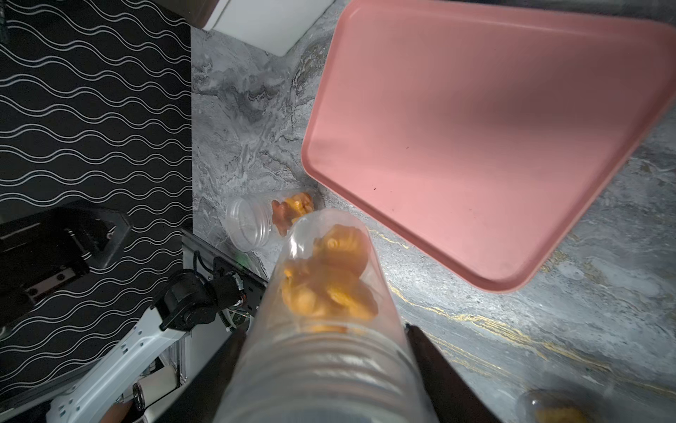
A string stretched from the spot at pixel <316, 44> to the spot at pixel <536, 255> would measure 0.359 meters.
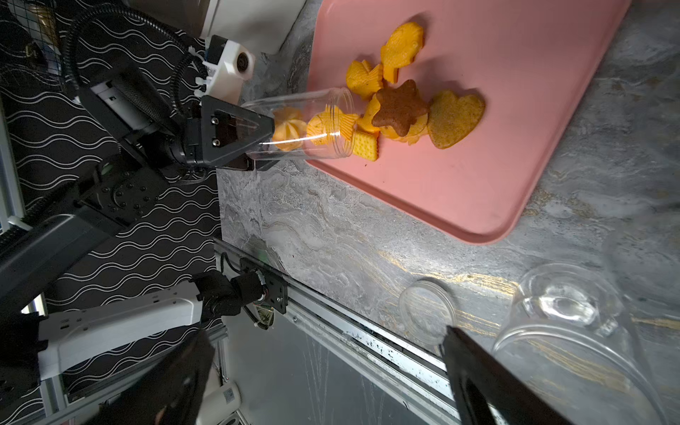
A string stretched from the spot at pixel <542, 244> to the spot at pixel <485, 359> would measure 0.186 meters.
